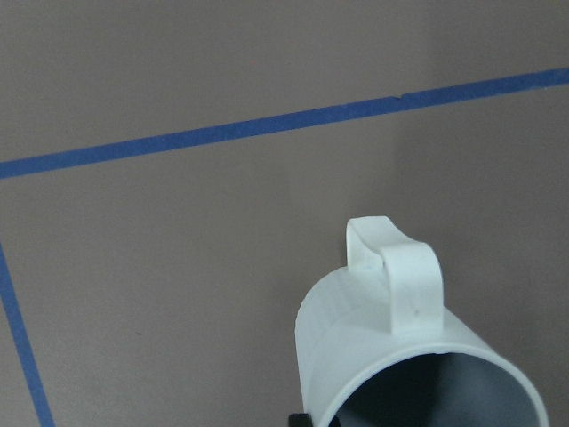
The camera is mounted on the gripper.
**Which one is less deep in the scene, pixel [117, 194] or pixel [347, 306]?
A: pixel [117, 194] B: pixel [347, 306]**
B

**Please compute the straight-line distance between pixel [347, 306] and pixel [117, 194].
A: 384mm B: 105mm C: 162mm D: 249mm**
C

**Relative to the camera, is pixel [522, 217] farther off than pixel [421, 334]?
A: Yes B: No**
A

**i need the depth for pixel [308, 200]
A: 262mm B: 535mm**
A

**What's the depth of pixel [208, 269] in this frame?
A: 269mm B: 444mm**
A

